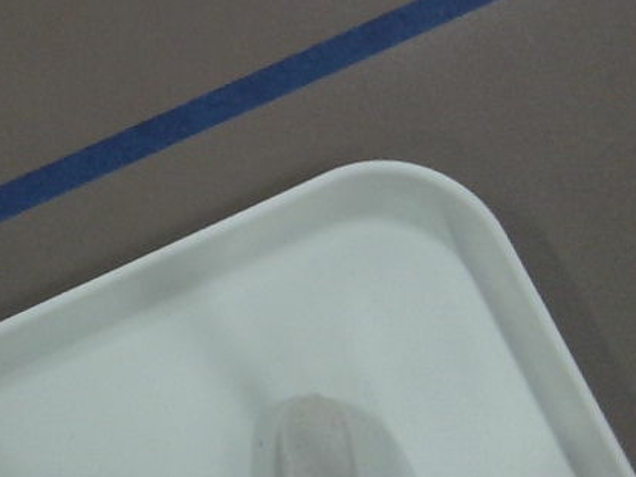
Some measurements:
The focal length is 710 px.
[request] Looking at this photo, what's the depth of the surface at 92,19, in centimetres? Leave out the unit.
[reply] 20.5
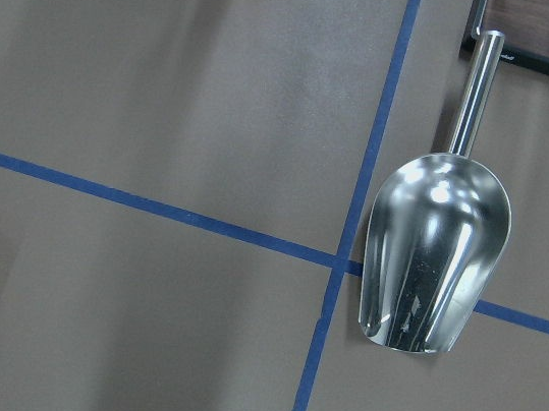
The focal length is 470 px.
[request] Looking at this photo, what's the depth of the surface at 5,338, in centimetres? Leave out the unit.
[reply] 34.3
